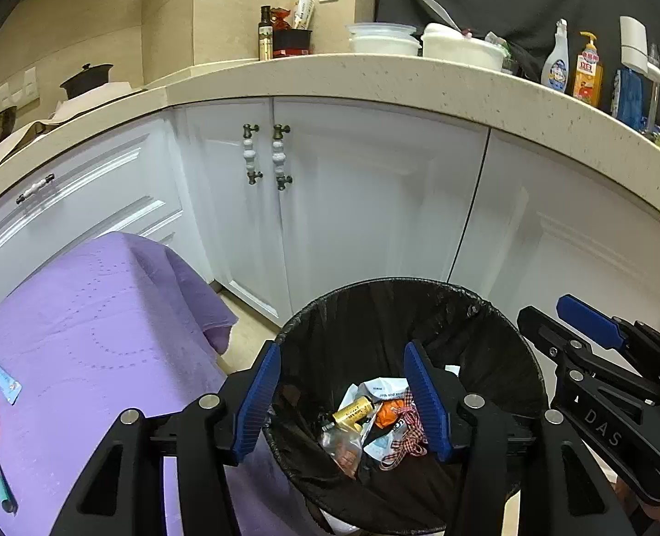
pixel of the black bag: <479, 311>
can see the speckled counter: yep
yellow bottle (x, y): <353, 411>
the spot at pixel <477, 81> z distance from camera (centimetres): 20.6
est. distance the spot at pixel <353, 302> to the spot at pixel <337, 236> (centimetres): 19.5
